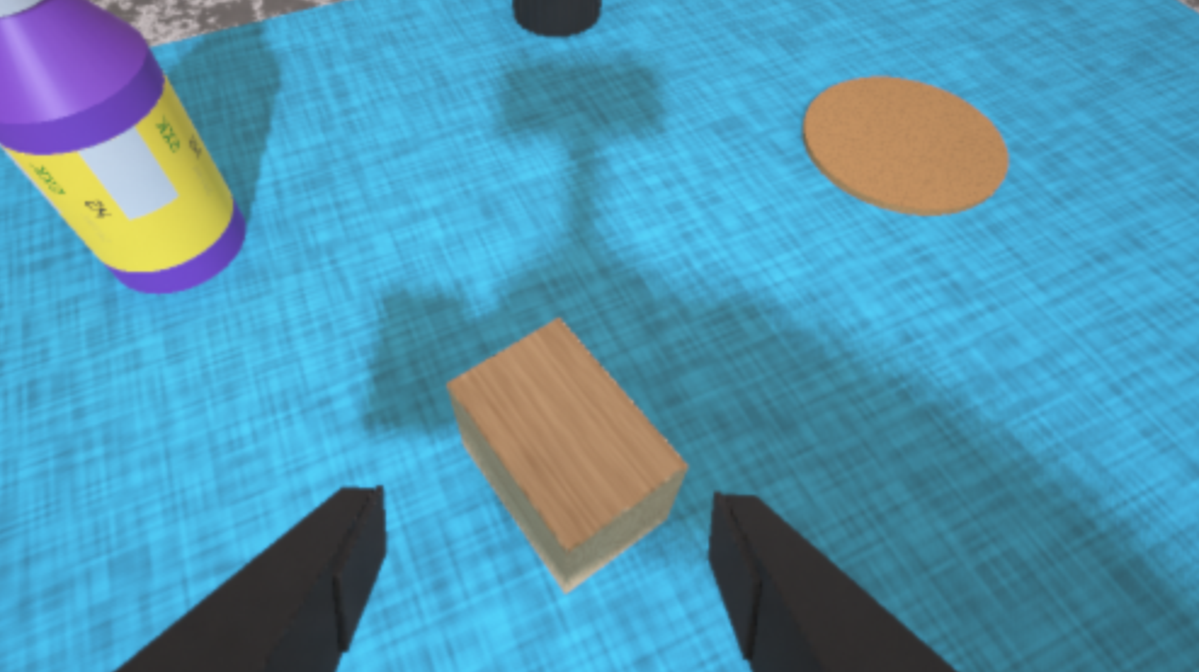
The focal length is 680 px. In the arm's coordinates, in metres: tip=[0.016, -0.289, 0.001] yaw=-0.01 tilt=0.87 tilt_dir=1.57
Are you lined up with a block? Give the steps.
Block: pixel (566, 452)
Where the gripper would land if lowered straight down: (551, 609)
Error right in the image ~ 0.005 m
Error up in the image ~ 0.033 m
Image right, in the arm's axes = (cos(yaw), sin(yaw)) = (cos(-0.01), sin(-0.01)) = (1.000, -0.010)
Image up, in the arm's axes = (-sin(yaw), cos(yaw)) = (0.010, 1.000)
Move = error right * image right + error up * image up = 0.005 * (1.000, -0.010) + 0.033 * (0.010, 1.000) = (0.005, 0.033) m
Goal = tip + move = (0.016, -0.289) + (0.005, 0.033) = (0.021, -0.256) m
Distance to move = sqrt(0.005**2 + 0.033**2) = 0.033 m
Lined up (within 0.02 m)? 0.033 >= 0.02, so no
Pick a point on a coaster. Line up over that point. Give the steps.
Coaster: pixel (904, 146)
Where the gripper would land if lowered straight down: (551, 609)
Error right in the image ~ 0.167 m
Error up in the image ~ 0.210 m
Image right, in the arm's axes = (cos(yaw), sin(yaw)) = (cos(-0.01), sin(-0.01)) = (1.000, -0.010)
Image up, in the arm's axes = (-sin(yaw), cos(yaw)) = (0.010, 1.000)
Move = error right * image right + error up * image up = 0.167 * (1.000, -0.010) + 0.210 * (0.010, 1.000) = (0.169, 0.208) m
Goal = tip + move = (0.016, -0.289) + (0.169, 0.208) = (0.185, -0.081) m
Distance to move = sqrt(0.169**2 + 0.208**2) = 0.268 m
Already lined up (within 0.02 m)? 0.268 >= 0.02, so no
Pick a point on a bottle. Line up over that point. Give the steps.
Bottle: pixel (83, 110)
Where the gripper would land if lowered straight down: (551, 609)
Error right in the image ~ -0.149 m
Error up in the image ~ 0.130 m
Image right, in the arm's axes = (cos(yaw), sin(yaw)) = (cos(-0.01), sin(-0.01)) = (1.000, -0.010)
Image up, in the arm's axes = (-sin(yaw), cos(yaw)) = (0.010, 1.000)
Move = error right * image right + error up * image up = -0.149 * (1.000, -0.010) + 0.130 * (0.010, 1.000) = (-0.148, 0.131) m
Goal = tip + move = (0.016, -0.289) + (-0.148, 0.131) = (-0.132, -0.158) m
Distance to move = sqrt((-0.148)**2 + 0.131**2) = 0.198 m
Already lined up (within 0.02 m)? 0.198 >= 0.02, so no
